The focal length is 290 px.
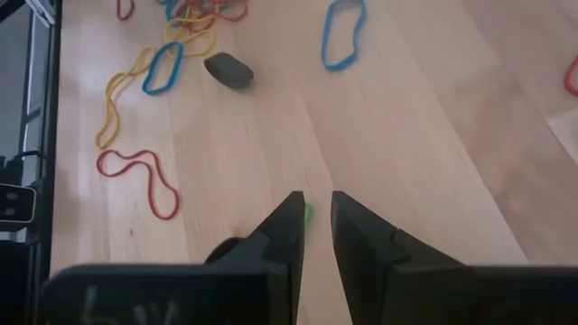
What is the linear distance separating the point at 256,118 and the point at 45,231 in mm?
285

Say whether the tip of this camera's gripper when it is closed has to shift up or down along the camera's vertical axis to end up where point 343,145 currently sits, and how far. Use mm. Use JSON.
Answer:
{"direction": "up", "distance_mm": 31}

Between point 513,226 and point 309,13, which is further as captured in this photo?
point 309,13

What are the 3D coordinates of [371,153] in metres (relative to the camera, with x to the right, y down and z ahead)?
(0.062, -0.006, 0.219)

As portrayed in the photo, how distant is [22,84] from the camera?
1.463 ft

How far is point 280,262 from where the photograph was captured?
2.38 inches

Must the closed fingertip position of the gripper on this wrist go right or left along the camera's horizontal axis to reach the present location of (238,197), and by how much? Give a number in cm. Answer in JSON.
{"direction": "left", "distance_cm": 5.3}

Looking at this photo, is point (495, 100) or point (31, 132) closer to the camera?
point (495, 100)

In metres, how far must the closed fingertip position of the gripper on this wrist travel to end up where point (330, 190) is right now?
0.116

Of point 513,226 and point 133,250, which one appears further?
point 133,250

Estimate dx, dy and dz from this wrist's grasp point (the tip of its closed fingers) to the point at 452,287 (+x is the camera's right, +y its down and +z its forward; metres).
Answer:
(0.013, -0.001, -0.068)

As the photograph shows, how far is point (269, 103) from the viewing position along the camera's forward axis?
0.267 meters

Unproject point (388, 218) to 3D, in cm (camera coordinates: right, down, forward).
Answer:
(6.9, 3.9, 20.3)

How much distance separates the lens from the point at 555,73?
0.188 metres

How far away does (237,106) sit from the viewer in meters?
0.280

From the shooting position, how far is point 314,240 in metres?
0.218

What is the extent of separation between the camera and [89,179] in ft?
1.094

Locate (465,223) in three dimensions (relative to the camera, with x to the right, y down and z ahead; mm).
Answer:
(112, 39, 185)

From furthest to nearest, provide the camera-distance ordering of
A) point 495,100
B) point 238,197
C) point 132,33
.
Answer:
1. point 132,33
2. point 238,197
3. point 495,100

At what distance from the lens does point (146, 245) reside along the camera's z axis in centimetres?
27.6

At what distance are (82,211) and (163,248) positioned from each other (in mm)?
130

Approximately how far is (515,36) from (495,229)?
5.33 inches

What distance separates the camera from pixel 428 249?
0.214ft

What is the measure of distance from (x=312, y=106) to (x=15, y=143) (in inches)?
16.87

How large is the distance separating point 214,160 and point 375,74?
6.26 inches

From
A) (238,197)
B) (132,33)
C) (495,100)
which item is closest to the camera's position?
(495,100)

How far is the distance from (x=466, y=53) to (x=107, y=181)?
36.1 centimetres
